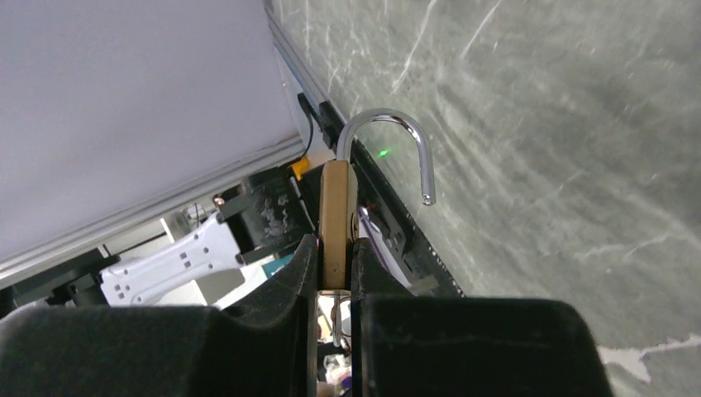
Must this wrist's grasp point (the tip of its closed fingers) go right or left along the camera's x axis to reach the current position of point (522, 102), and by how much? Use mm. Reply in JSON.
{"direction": "right", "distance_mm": 74}

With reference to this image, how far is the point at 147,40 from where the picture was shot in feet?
1.525

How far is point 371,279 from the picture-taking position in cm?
9.4

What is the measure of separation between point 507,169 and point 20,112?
590 millimetres

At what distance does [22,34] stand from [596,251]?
1.876 ft

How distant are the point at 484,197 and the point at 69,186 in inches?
25.94

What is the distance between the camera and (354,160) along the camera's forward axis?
396 mm

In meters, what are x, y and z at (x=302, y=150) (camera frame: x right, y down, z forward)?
(-0.114, -0.095, 0.747)

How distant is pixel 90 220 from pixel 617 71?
31.39 inches

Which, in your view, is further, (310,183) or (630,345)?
(310,183)

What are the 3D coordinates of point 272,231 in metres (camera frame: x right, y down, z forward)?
(-0.083, 0.035, 0.353)

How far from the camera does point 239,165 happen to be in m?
0.724

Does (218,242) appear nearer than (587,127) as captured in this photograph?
No

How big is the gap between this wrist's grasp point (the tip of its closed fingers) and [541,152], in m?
0.091

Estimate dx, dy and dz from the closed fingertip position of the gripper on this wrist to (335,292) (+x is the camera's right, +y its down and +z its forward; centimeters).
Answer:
(-0.2, 1.6, -2.0)

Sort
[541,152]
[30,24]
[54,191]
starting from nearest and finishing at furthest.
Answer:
[541,152] → [30,24] → [54,191]

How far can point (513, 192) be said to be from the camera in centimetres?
17.9

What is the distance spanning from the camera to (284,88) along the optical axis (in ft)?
2.107

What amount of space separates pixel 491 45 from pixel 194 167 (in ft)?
2.125

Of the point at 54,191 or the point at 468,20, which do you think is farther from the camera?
the point at 54,191

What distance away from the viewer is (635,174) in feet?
0.382

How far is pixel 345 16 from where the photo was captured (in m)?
0.277

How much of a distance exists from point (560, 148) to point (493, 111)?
0.122 ft

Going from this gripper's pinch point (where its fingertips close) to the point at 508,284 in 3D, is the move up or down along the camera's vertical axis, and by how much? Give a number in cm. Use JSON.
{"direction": "down", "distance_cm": 3.6}

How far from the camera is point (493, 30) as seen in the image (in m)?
0.145

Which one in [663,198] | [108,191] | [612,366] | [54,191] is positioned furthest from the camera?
[108,191]

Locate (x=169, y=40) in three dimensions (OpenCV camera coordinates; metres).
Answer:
(-0.253, -0.209, 0.478)
